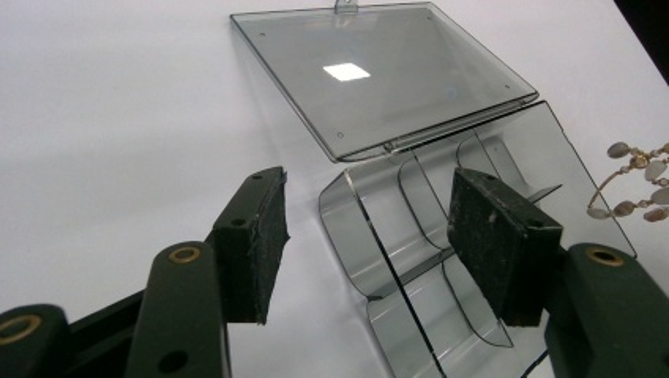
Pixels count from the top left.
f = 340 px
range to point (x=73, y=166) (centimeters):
15.3
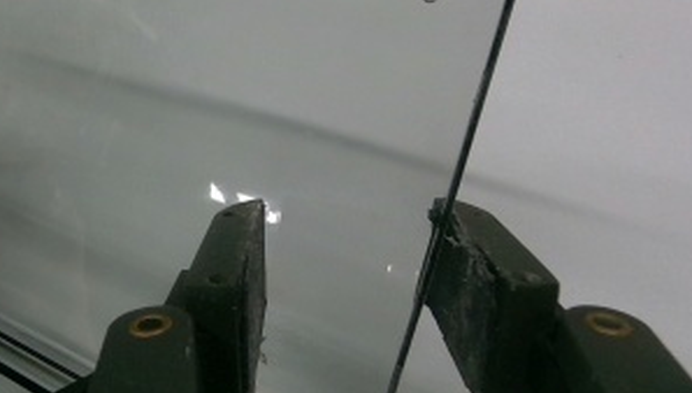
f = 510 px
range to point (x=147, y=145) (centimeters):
17.8
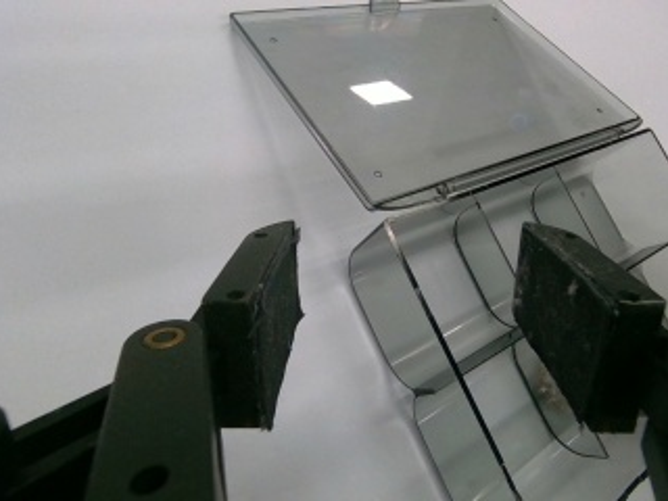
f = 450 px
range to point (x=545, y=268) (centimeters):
8.9
